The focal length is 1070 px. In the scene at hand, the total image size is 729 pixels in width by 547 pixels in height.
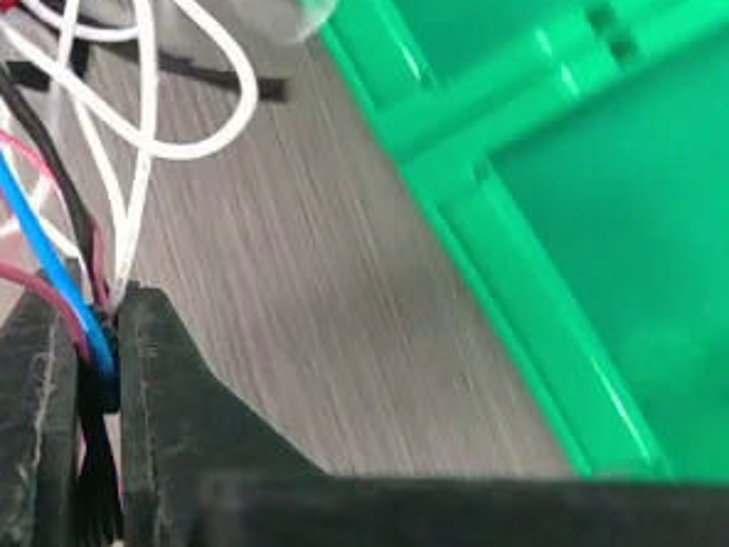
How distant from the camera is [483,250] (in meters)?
0.319

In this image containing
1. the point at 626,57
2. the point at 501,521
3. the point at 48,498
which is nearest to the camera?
the point at 501,521

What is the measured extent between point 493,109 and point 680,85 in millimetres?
91

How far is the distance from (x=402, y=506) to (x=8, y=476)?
0.166 feet

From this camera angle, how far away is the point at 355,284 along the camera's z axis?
0.359m

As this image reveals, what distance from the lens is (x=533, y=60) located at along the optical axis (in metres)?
0.281

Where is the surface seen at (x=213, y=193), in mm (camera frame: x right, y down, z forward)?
(-51, -27, 356)

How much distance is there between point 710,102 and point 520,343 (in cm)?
10.2

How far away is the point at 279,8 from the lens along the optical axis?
350 mm

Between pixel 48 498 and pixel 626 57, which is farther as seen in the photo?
pixel 626 57

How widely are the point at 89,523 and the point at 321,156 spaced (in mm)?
244

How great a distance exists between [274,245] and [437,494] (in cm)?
32.3

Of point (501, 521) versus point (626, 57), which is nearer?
point (501, 521)

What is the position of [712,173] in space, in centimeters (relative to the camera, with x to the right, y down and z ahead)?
(10.4, -3.2, 35.9)

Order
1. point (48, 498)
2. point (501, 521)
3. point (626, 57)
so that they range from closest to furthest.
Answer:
point (501, 521)
point (48, 498)
point (626, 57)

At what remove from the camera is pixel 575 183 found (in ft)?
1.166

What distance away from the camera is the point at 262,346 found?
1.172 feet

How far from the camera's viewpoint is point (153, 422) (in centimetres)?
9.2

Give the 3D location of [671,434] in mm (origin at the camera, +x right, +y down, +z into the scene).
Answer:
(87, 47, 349)

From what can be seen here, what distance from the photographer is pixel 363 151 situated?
358 mm

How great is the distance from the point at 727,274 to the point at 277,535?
0.343 meters

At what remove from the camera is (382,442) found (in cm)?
36.0
